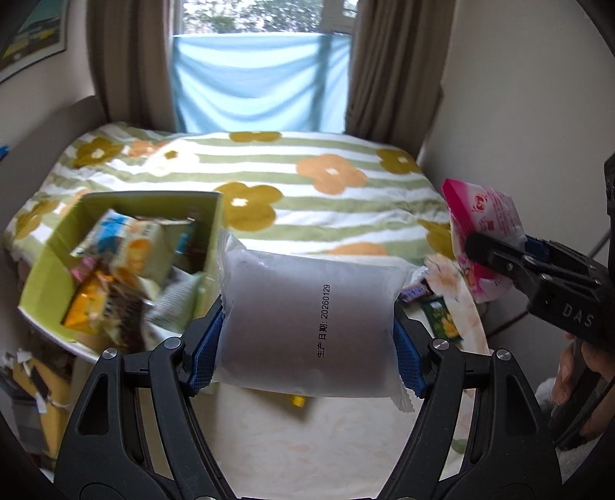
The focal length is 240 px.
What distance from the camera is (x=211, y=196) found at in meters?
0.318

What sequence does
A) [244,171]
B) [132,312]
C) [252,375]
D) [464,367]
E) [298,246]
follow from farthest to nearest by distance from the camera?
[244,171]
[298,246]
[132,312]
[252,375]
[464,367]

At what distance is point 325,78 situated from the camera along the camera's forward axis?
1206 millimetres

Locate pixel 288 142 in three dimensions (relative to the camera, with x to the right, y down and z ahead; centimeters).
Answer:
(-9.0, -44.5, 107.7)

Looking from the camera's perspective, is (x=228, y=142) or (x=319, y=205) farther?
(x=228, y=142)

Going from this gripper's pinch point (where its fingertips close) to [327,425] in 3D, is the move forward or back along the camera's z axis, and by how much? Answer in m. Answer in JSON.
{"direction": "forward", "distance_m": 0.095}

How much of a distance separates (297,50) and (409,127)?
811mm

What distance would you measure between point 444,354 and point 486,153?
1.075 meters

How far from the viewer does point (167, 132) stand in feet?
3.867

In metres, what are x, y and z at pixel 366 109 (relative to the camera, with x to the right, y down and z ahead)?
(0.336, -0.716, 1.186)

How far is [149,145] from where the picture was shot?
1024mm

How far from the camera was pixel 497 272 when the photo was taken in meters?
0.105

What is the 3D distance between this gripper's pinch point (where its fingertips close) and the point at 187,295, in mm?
170

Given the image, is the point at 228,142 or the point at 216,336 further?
the point at 228,142

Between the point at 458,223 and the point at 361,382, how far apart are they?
0.377ft

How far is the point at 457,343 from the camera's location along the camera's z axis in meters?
0.307

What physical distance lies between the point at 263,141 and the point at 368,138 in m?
0.661

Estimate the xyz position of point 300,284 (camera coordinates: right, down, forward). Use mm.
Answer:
(-3, 20, 94)

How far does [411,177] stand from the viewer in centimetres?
99.3

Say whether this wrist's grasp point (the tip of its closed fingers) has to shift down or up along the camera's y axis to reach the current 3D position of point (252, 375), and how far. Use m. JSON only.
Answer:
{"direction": "down", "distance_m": 0.022}

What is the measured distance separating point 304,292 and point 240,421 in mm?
258

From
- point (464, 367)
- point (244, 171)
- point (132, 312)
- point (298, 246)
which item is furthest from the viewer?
point (244, 171)

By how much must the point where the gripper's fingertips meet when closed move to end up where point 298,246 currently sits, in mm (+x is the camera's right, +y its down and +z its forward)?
(-26, -3, 537)

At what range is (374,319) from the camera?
0.296ft

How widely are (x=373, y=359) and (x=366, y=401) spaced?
243mm

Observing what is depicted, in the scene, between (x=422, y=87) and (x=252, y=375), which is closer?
(x=252, y=375)

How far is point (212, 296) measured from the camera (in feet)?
0.803
